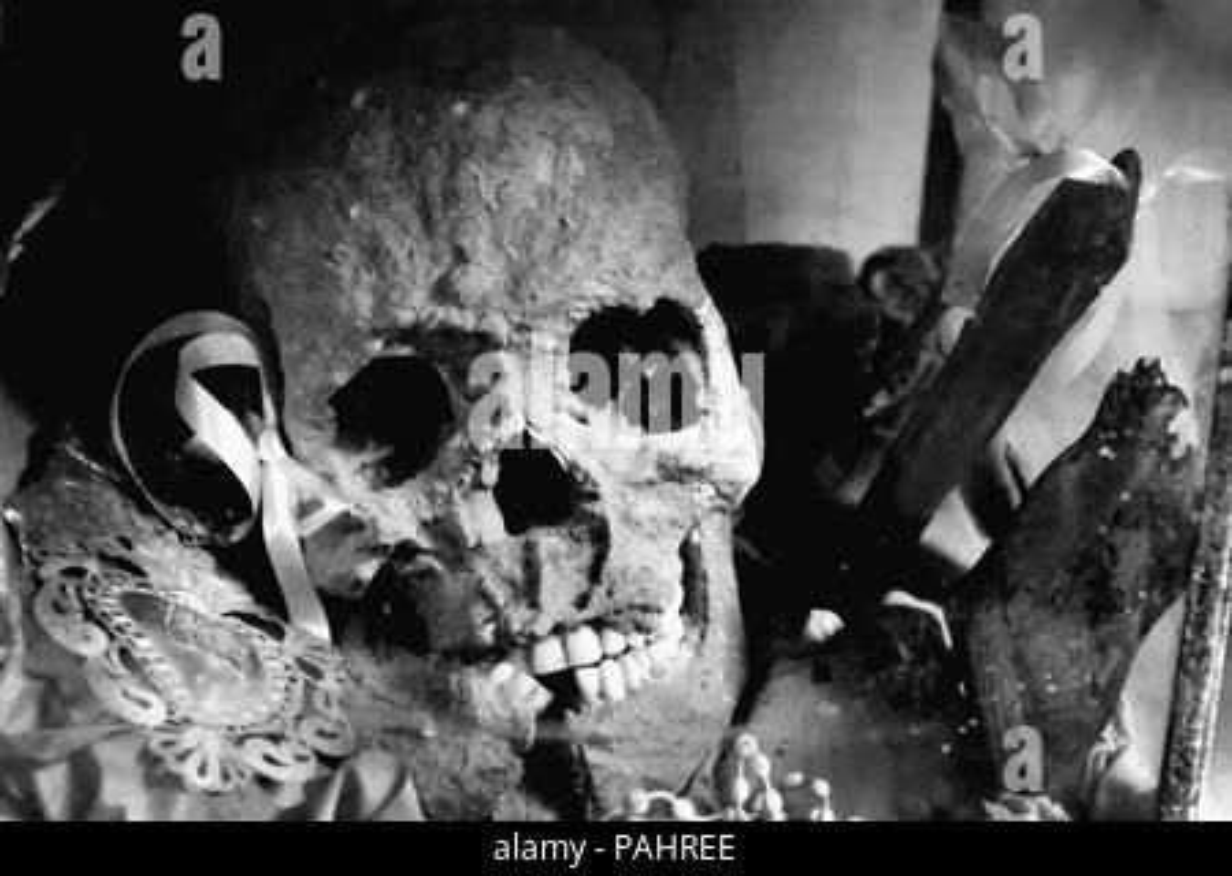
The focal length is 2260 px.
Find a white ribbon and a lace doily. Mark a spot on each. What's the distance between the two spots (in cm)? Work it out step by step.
White ribbon: pixel (239, 453), depth ≈ 59.6 cm
Lace doily: pixel (176, 639), depth ≈ 60.6 cm
Gap across the image ≈ 5.3 cm
Depth gap = 60.6 - 59.6 = 1.0 cm
Total distance = sqrt(gap across the image^2 + depth gap^2) = sqrt(5.3^2 + 1.0^2) = 5.4 cm
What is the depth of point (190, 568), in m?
0.60
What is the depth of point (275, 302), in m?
0.59
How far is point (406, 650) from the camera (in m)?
0.60
